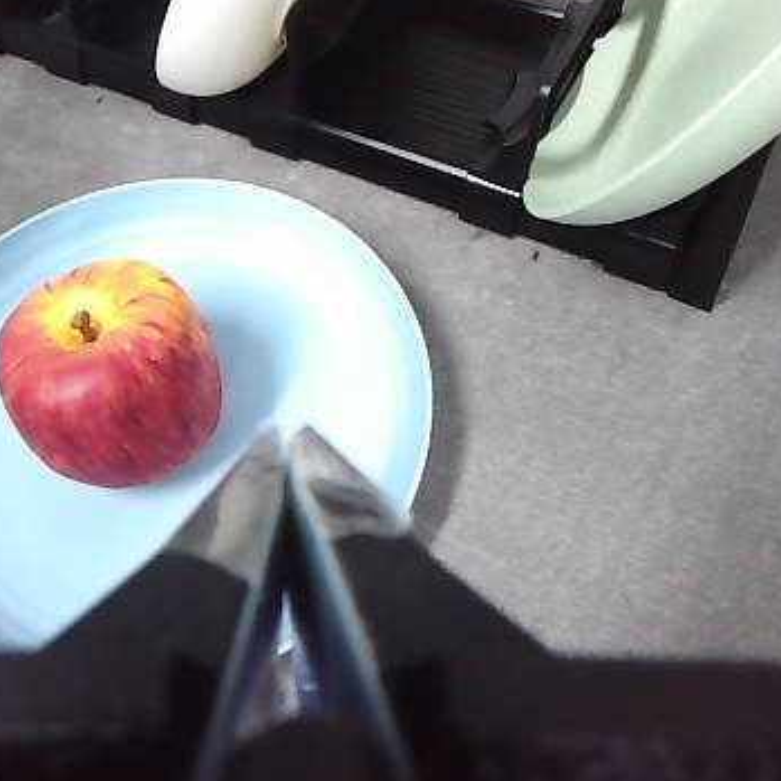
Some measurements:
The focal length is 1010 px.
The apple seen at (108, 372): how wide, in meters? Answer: 0.066 m
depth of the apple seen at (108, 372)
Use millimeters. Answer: Approximately 302 mm.
